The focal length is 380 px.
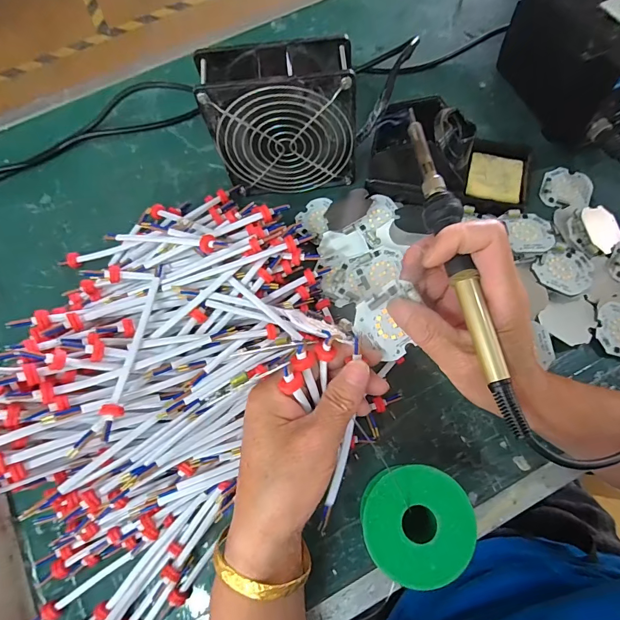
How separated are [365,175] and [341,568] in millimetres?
341

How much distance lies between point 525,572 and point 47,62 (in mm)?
2137

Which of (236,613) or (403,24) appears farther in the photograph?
(403,24)

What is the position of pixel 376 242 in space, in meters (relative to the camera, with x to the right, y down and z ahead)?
(0.063, -0.061, 0.348)

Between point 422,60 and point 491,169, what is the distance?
0.166 meters

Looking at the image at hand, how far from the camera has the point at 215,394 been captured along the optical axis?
11.43 inches

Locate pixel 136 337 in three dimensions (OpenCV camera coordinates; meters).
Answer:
(-0.119, 0.021, 0.273)

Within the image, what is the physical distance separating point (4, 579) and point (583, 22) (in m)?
0.642

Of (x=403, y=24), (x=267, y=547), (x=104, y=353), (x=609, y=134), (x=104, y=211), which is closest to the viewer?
(x=267, y=547)

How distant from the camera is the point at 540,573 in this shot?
11.15 inches

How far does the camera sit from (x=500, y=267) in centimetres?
19.8

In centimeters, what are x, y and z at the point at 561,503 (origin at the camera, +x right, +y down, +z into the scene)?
(27.8, 21.3, 37.6)

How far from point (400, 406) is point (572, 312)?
0.175 meters

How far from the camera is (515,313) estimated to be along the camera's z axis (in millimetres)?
203

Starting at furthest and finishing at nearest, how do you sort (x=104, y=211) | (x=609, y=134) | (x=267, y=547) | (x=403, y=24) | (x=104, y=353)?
1. (x=403, y=24)
2. (x=104, y=211)
3. (x=609, y=134)
4. (x=104, y=353)
5. (x=267, y=547)

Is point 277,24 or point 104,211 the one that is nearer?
point 104,211

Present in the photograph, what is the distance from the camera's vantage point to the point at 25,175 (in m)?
0.431

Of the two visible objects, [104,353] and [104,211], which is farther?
[104,211]

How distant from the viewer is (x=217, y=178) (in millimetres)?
410

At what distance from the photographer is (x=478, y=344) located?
201 millimetres

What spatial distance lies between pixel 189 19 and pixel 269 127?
1633 millimetres

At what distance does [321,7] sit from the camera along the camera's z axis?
48.6 cm

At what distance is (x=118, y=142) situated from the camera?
0.440 metres
